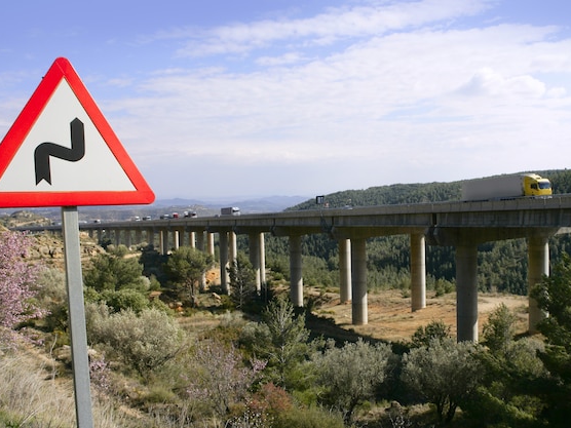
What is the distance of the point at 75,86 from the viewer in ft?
10.9

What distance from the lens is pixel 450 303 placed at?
46.1 metres

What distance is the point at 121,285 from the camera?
37602 mm

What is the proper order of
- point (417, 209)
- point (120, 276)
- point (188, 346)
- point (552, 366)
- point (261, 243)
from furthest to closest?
point (261, 243) → point (120, 276) → point (417, 209) → point (188, 346) → point (552, 366)

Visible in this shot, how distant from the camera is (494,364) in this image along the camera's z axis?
17.1 m

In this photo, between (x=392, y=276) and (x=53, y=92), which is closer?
(x=53, y=92)

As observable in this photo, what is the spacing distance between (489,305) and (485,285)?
36861mm

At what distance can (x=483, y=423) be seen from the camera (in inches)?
680

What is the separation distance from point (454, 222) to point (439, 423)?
13.5m

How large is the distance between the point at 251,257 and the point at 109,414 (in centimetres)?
4689

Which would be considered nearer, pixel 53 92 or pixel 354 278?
pixel 53 92

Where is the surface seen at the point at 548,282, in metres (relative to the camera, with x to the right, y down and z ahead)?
(9.46, 2.47, 17.94)

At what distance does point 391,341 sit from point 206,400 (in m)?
21.7

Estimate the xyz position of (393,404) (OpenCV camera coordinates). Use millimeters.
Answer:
(4376, 7721, 20080)

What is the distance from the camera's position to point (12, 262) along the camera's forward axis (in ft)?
45.1

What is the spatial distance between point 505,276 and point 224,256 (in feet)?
153

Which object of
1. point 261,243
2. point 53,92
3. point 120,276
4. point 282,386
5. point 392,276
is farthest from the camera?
point 392,276

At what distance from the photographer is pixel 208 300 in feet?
156

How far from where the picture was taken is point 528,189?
92.6 feet

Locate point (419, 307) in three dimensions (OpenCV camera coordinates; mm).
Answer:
(12061, 8419, 44773)

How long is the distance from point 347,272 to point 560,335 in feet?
116

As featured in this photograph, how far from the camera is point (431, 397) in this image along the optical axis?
1938 cm

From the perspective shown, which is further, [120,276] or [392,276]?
[392,276]
